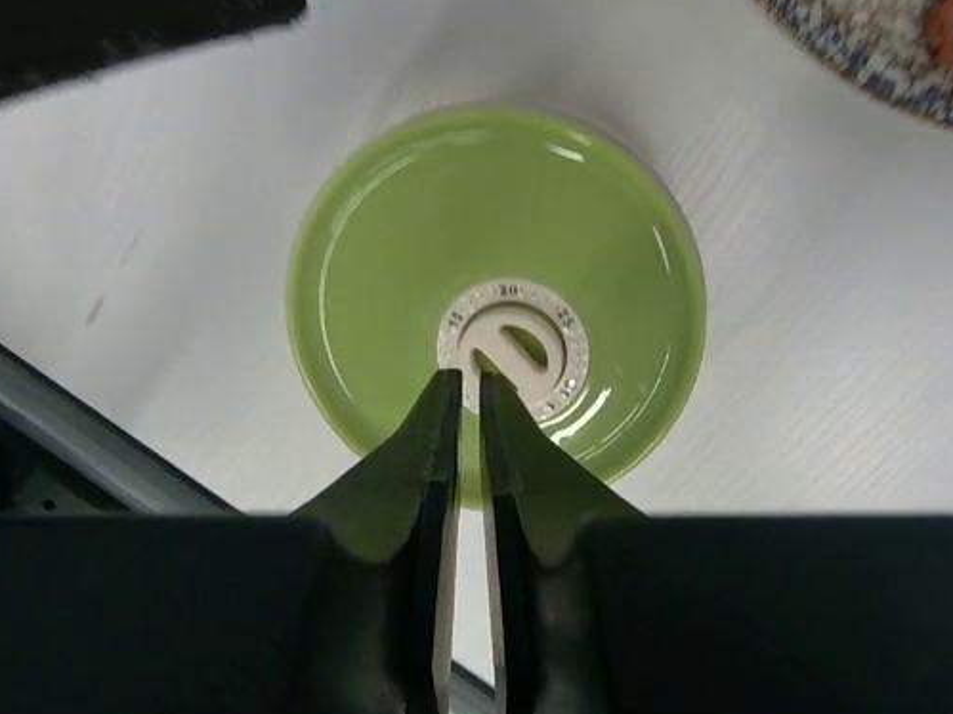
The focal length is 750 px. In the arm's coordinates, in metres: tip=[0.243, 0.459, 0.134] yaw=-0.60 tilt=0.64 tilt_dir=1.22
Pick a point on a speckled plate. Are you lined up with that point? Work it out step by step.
Speckled plate: pixel (854, 2)
Spot straight below the gripper: (510, 313)
Gap right in the image ≈ 0.093 m
Gap up in the image ≈ 0.083 m
Image right, in the arm's axes = (cos(yaw), sin(yaw)) = (cos(-0.60), sin(-0.60)) = (0.825, -0.565)
Image up, in the arm's axes = (-sin(yaw), cos(yaw)) = (0.565, 0.825)
Move = gap right * image right + gap up * image up = 0.093 * (0.825, -0.565) + 0.083 * (0.565, 0.825) = (0.124, 0.016) m
New position = tip + move = (0.243, 0.459) + (0.124, 0.016) = (0.367, 0.475) m
Distance to move = sqrt(0.124^2 + 0.016^2) = 0.125 m
Lined up (within 0.02 m)? 0.125 >= 0.02, so no
